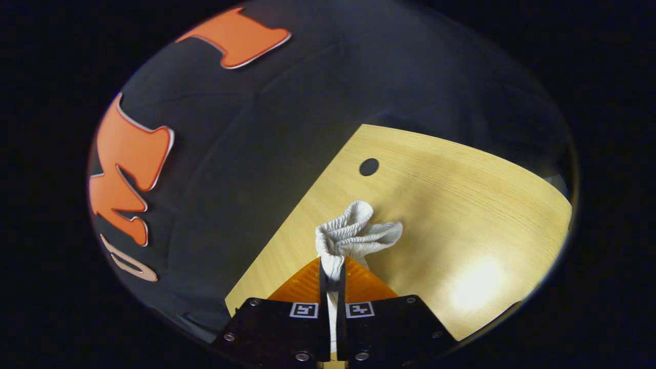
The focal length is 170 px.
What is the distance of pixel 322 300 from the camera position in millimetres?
73

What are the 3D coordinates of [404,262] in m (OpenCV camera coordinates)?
(0.127, 0.140, 0.229)

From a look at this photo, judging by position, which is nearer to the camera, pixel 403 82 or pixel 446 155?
pixel 446 155

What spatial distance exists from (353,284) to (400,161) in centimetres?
32.9

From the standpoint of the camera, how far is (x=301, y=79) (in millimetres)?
296

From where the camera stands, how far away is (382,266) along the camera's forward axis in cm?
24.9

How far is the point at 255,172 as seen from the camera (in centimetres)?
36.7

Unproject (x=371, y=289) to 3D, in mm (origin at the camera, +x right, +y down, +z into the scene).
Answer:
(26, 72, 82)

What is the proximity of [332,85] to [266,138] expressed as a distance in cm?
23.2

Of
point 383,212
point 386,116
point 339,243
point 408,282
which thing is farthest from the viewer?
point 386,116

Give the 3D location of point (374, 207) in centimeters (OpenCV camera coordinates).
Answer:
(9.5, 4.5, 32.9)

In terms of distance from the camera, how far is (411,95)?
409 millimetres

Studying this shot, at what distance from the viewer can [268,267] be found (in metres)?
0.44

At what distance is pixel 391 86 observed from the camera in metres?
0.40

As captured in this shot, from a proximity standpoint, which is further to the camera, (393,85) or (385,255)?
(393,85)

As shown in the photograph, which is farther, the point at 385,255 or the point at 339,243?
the point at 385,255

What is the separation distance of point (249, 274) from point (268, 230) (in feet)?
0.79

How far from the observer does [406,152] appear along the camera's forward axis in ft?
1.15

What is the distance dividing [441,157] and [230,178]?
1.547 ft

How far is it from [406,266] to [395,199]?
0.15 meters

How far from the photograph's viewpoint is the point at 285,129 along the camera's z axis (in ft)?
1.17

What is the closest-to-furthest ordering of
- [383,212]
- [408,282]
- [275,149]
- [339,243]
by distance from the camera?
1. [339,243]
2. [408,282]
3. [383,212]
4. [275,149]

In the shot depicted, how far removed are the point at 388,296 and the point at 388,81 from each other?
566 mm
